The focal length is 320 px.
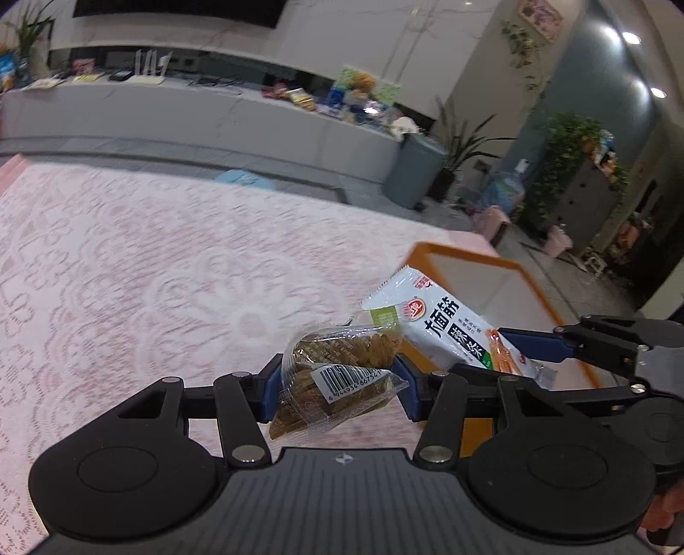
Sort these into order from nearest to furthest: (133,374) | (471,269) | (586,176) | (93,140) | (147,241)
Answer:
(133,374) → (147,241) → (471,269) → (93,140) → (586,176)

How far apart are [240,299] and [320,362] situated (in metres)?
0.247

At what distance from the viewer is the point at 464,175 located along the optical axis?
2291mm

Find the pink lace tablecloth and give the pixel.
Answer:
[150,273]

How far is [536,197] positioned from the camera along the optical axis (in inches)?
94.98

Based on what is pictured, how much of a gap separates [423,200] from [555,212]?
1426mm

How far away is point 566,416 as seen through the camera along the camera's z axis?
2.46 inches

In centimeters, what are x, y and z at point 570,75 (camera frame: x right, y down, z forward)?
(184.9, -171.5, 166.4)

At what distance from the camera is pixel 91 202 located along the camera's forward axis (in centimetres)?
35.4

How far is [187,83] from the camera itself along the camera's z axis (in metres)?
1.256

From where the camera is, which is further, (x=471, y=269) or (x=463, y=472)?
(x=471, y=269)

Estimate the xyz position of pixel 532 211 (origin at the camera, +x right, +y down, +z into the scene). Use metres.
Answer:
(1.711, -0.673, 2.487)

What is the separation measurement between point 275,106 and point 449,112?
1202mm

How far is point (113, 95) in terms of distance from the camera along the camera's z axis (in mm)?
1065

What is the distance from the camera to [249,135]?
4.880 feet

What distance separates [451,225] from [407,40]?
119.9 cm

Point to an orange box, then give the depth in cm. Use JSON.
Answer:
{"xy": [526, 282], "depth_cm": 43.2}

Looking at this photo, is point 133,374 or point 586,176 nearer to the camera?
point 133,374

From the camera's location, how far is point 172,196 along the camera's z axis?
43.4 cm
